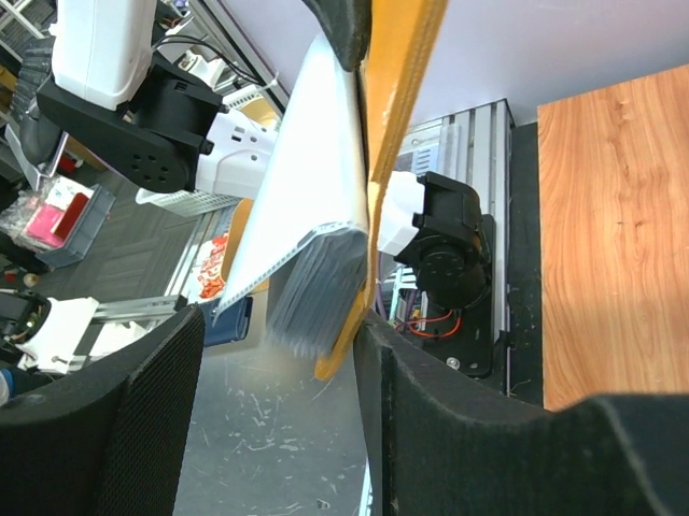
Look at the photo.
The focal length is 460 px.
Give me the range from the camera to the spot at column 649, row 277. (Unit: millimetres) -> 445
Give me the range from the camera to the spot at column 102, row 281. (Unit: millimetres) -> 2730
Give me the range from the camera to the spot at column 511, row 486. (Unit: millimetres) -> 52
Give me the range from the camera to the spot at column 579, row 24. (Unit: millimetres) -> 573
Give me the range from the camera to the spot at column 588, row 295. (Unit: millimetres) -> 461
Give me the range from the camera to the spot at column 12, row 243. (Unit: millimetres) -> 3259
